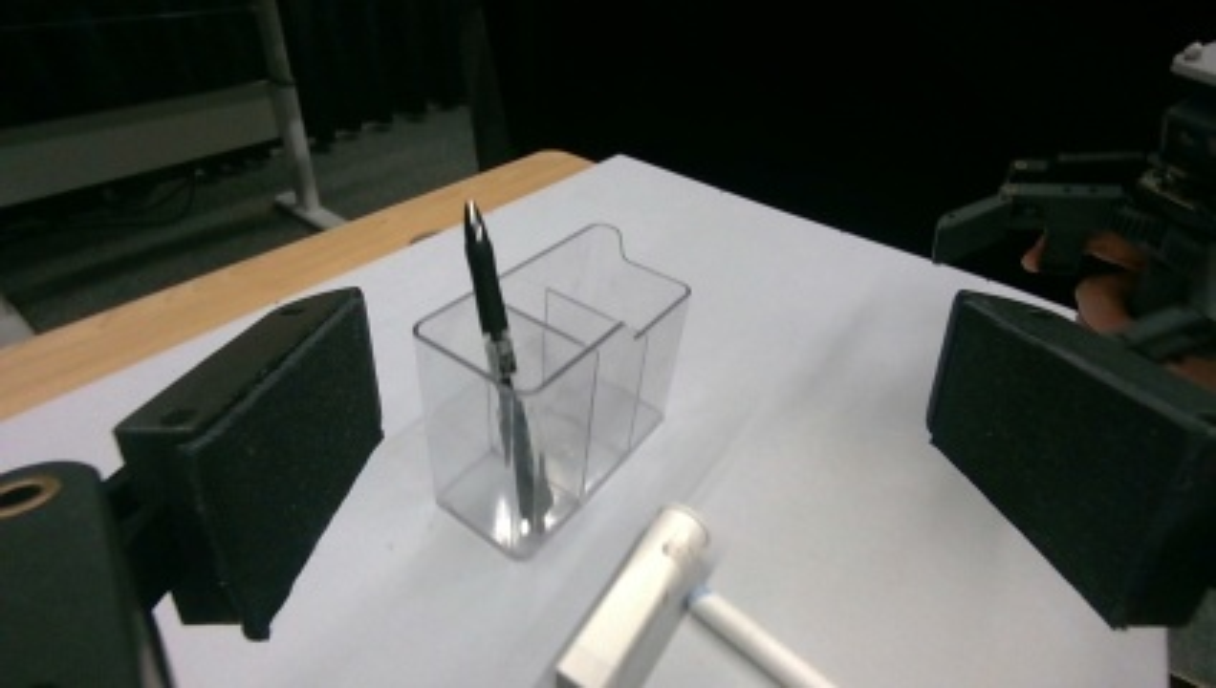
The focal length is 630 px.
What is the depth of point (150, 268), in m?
1.570
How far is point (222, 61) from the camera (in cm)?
181.7
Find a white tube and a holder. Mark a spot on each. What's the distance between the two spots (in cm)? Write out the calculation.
White tube: pixel (721, 614), depth ≈ 25.4 cm
Holder: pixel (529, 440), depth ≈ 23.1 cm
Difference in the image plane ≈ 10.7 cm
Depth difference = 25.4 - 23.1 = 2.3 cm
Distance = sqrt(difference in the image plane^2 + depth difference^2) = sqrt(10.7^2 + 2.3^2) = 10.9 cm
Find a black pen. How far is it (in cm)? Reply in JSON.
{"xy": [534, 494], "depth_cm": 25.5}
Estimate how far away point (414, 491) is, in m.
0.304
